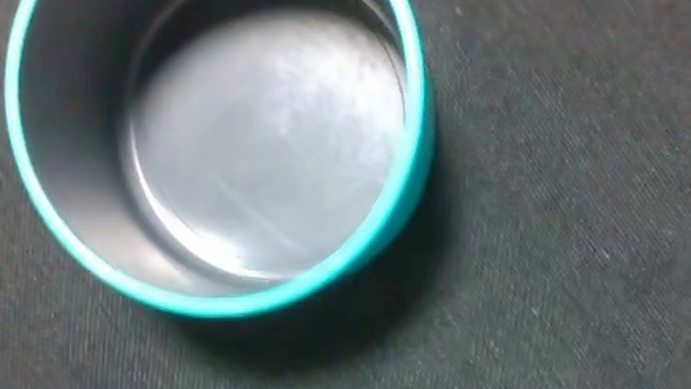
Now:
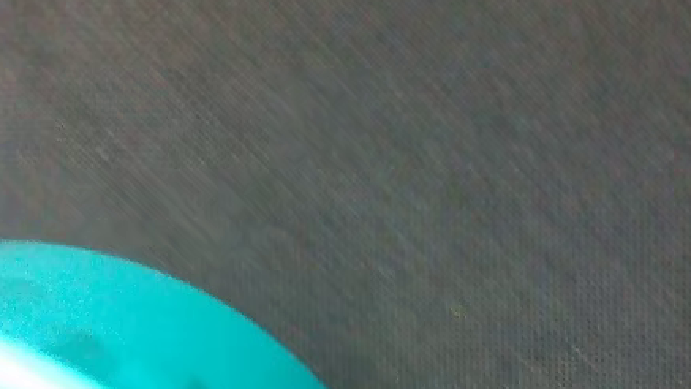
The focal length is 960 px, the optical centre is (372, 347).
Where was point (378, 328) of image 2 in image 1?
out of view
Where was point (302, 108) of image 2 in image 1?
[670, 13]
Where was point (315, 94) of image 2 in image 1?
[685, 1]
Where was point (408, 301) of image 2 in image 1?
out of view
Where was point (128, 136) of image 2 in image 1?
[498, 14]
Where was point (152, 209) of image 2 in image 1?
[503, 86]
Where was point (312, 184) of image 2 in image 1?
[661, 86]
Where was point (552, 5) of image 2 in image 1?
out of view
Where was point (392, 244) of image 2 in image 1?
out of view
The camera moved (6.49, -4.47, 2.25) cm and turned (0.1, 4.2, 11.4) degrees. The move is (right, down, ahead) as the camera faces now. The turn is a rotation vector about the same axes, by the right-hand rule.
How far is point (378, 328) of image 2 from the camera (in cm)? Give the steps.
In image 1: out of view, so can't triangulate
Depth by eye ≈ 27.6 cm
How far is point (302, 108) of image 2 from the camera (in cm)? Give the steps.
In image 1: (670, 13)
Lens distortion: small
With the camera's turn undone = (670, 13) rotated by (-0.1, -4.2, -11.4) degrees = (525, -24)
Parallax in x = 525 - 302 = 223 px
Pixels from centre = 525 - 372 = 153 px
Depth = (focal length × move right - pixels from centre × move ahead) / parallax = (960 × 6.49 - 153 × 2.25) / 223 = (6230.4 - 344.25) / 223 = 5886.15 / 223 = 26.4 cm
